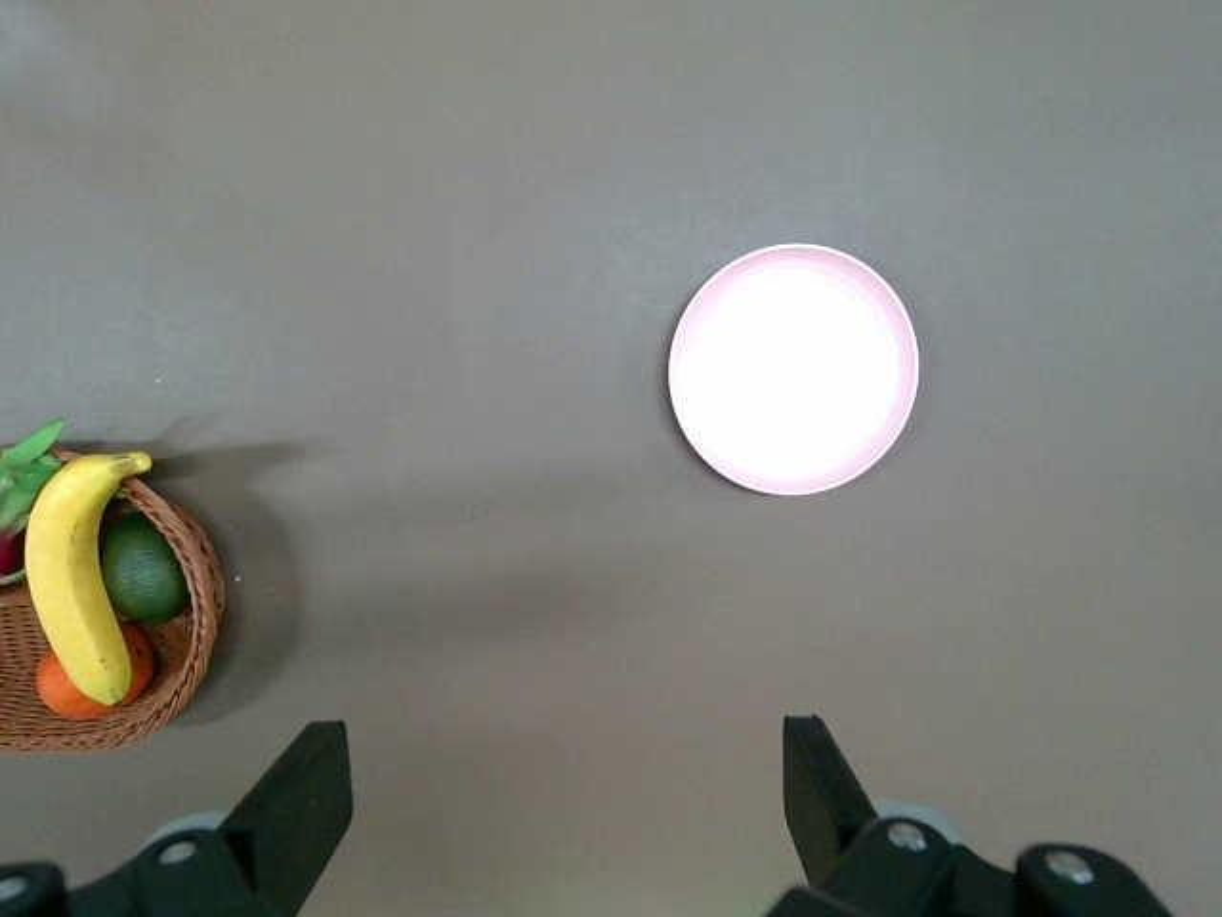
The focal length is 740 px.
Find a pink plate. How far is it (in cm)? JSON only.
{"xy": [791, 369], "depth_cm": 59.0}
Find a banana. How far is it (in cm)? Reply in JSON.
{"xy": [73, 564], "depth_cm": 52.9}
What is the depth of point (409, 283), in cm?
59.8
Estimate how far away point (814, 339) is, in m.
0.587
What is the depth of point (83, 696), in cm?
55.8
